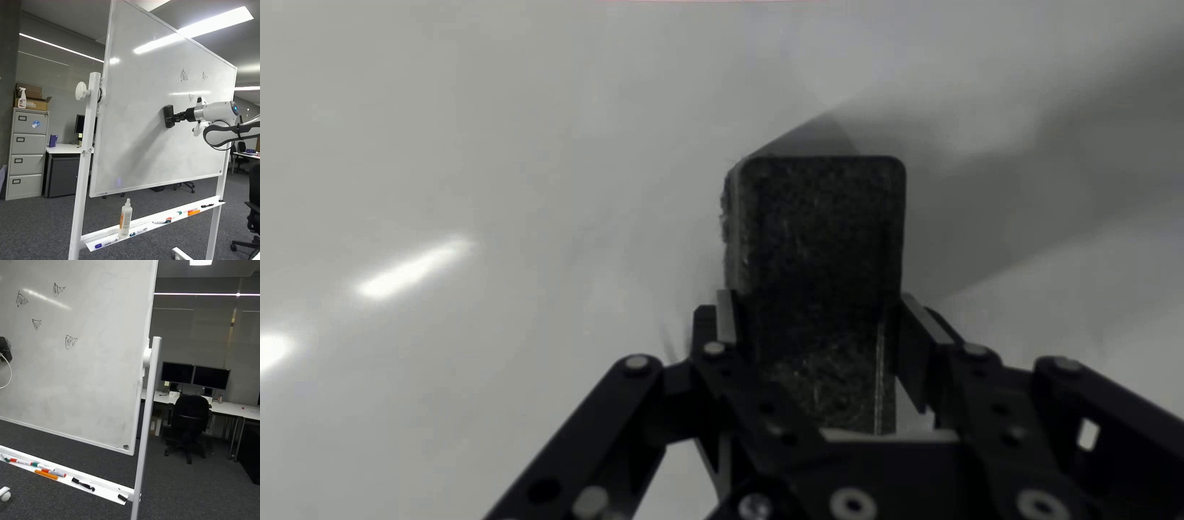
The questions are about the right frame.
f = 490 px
In camera coordinates, the spot at pixel <325, 272> has a depth of 158 millimeters.
Comparing how far the spot at pixel <1135, 110> and the black eraser at <821, 230> are from the camera, the nearer is the black eraser at <821, 230>.
The straight-line distance between the spot at pixel <787, 183> and the black eraser at <821, 230> is 17 millimeters.
The spot at pixel <982, 29> lies at a distance from the spot at pixel <1030, 299> of about 99 millimeters.
Between the spot at pixel <1030, 299> and the spot at pixel <405, 201>, the one lying at greater depth is the spot at pixel <1030, 299>.
A string stretched from the spot at pixel <325, 272> to the spot at pixel <1135, 110> would measure 275 millimeters.
